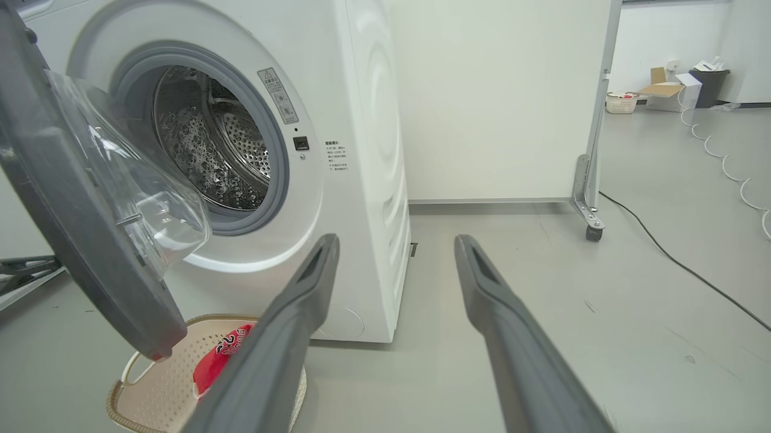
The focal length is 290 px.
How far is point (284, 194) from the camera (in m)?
0.51
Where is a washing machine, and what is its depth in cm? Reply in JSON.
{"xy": [250, 79], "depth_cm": 42.0}
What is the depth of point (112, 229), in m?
0.25
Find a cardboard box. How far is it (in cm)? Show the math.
Position in the image: (662, 91)
Opposite edges: (648, 86), (698, 98)
Size in pixels = sqrt((698 - 648)^2 + (98 - 86)^2) = 51 px
Real size ≈ 37.1 cm
Depth = focal length * real size / size in pixels = 290 * 37.1 / 51 = 211.0 cm
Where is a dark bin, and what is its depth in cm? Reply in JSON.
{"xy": [711, 79], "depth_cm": 214.8}
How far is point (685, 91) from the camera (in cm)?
215.9
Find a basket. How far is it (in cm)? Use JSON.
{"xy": [151, 402], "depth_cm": 51.0}
